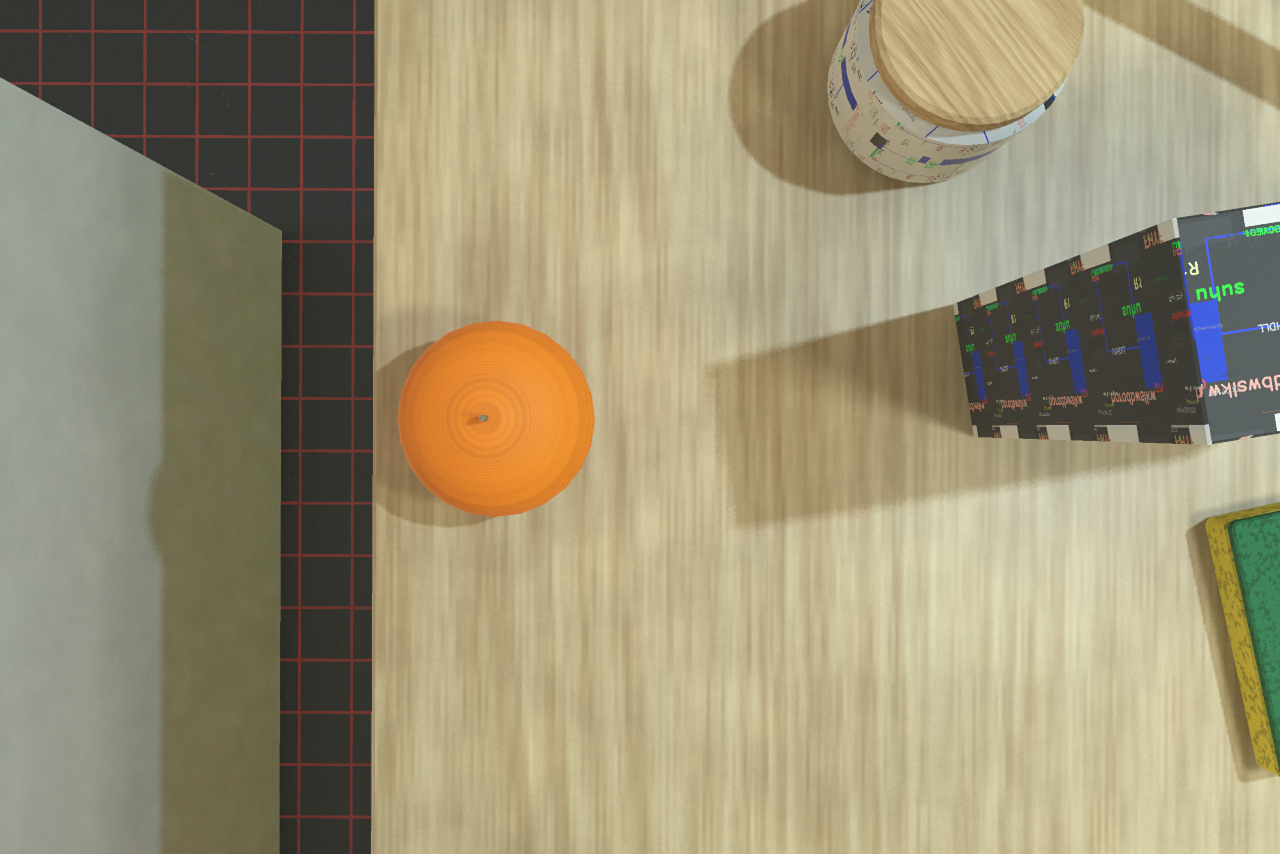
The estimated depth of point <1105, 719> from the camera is 53.5 centimeters.
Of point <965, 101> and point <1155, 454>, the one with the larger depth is point <1155, 454>.
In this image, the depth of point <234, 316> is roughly 111.9 centimeters.
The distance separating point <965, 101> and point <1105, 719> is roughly 28.5 centimeters.
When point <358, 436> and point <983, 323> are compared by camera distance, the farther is point <358, 436>.
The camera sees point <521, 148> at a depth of 53.5 centimeters.
